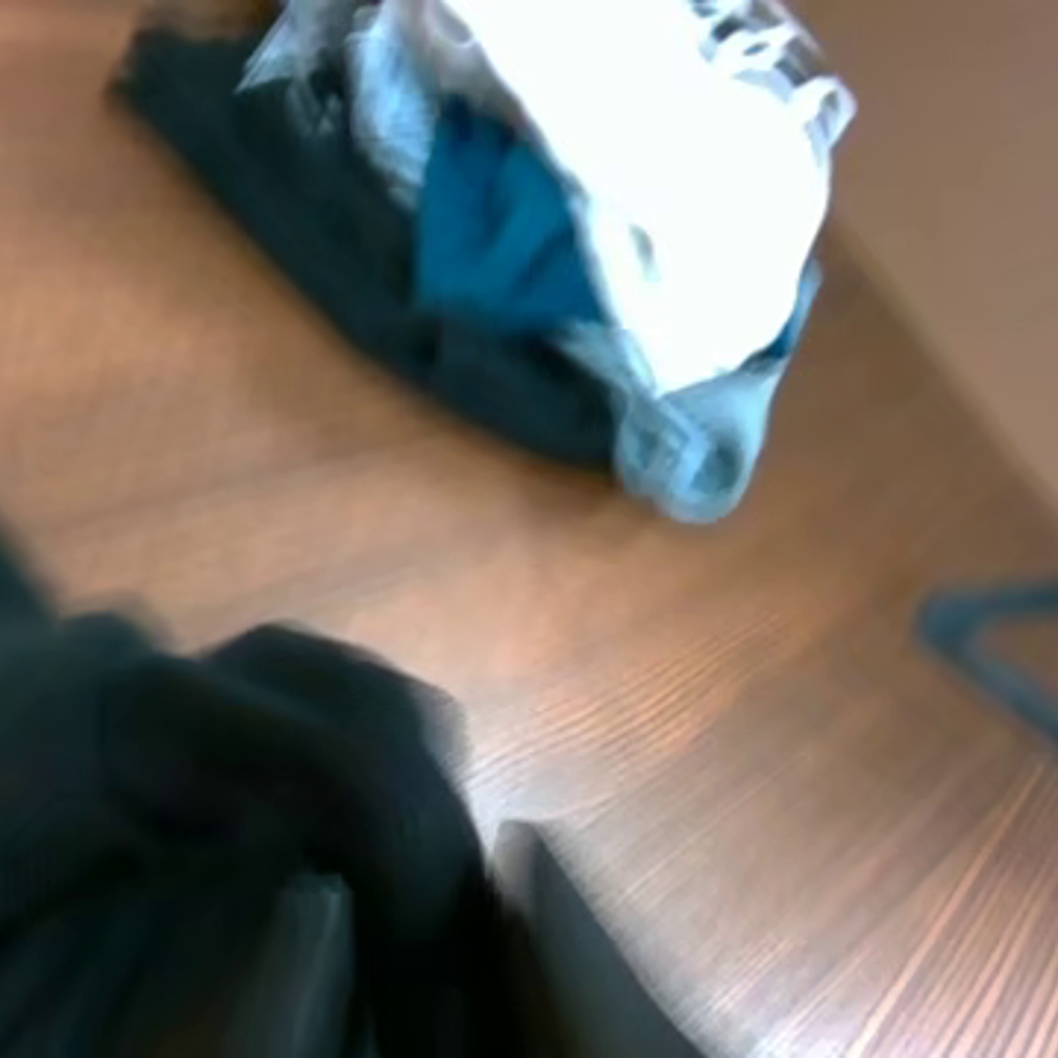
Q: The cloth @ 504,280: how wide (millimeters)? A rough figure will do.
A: 57 millimetres
